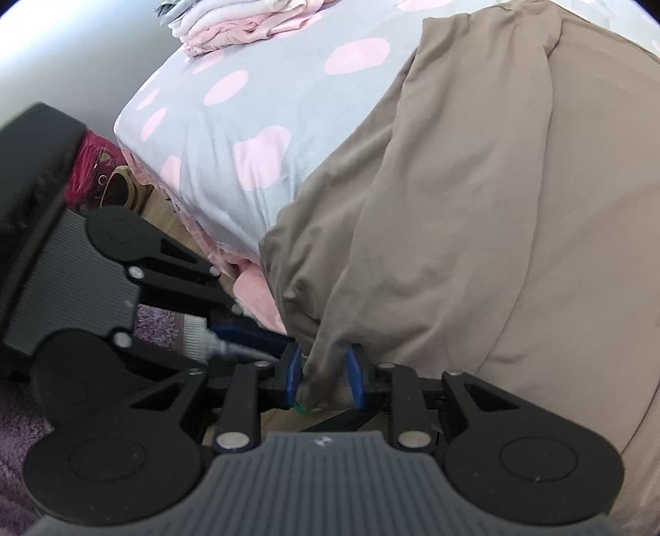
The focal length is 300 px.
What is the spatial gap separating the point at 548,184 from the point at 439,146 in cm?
7.1

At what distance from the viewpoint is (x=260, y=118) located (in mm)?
279

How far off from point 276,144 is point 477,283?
7.96 inches

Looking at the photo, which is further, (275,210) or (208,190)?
(208,190)

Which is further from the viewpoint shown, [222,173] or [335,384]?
[222,173]

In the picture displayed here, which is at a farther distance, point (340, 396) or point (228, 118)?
point (228, 118)

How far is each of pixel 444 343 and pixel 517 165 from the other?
0.109m

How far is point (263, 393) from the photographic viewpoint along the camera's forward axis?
88mm

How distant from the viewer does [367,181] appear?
18.6cm

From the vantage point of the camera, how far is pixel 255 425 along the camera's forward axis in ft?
0.203

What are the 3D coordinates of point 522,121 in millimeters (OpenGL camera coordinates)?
(128, 101, -150)

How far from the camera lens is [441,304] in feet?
0.467

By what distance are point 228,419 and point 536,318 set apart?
0.136 metres

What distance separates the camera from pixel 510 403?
6.5cm

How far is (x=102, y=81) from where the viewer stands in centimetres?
107.9

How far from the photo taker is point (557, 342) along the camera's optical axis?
113mm

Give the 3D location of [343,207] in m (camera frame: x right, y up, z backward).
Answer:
(0.012, 0.044, -0.186)

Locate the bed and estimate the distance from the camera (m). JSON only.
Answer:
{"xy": [247, 123], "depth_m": 0.288}
